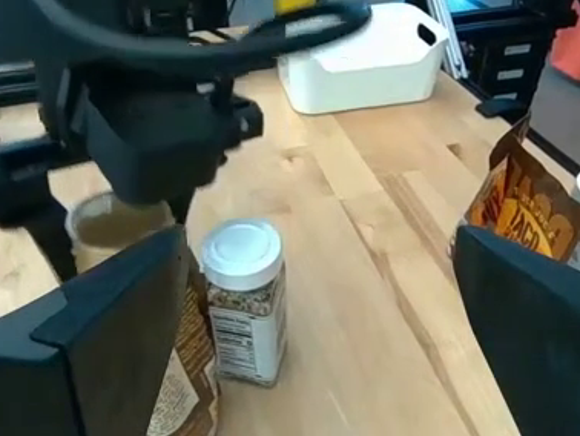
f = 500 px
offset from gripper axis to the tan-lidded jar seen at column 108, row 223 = left by 10.3 centimetres / down by 6.6 centimetres
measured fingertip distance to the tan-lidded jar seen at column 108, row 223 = 19.2 centimetres
